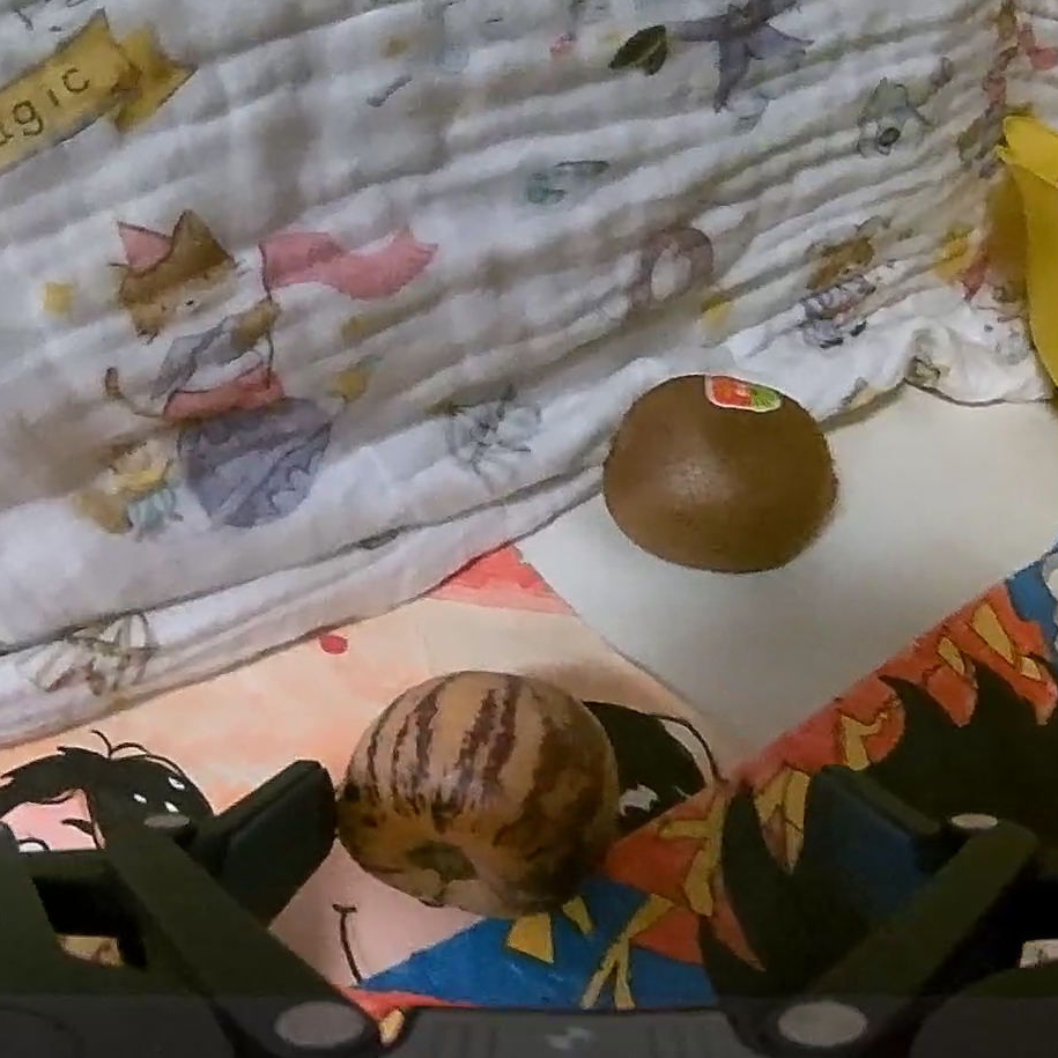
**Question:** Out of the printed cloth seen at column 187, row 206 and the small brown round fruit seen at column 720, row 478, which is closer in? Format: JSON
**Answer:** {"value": "printed cloth"}

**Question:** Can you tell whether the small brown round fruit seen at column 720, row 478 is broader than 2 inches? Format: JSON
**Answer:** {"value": true}

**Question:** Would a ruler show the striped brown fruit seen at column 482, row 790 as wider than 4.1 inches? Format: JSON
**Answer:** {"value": false}

